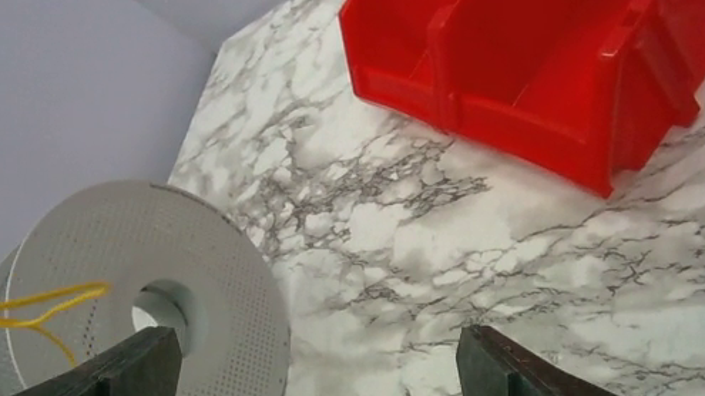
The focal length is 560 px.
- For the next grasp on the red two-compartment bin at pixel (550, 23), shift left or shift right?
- right
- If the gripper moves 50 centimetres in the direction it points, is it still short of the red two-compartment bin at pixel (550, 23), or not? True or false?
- false
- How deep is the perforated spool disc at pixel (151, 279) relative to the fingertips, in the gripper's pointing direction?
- ~0.152 metres
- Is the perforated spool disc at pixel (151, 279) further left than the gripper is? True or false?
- true
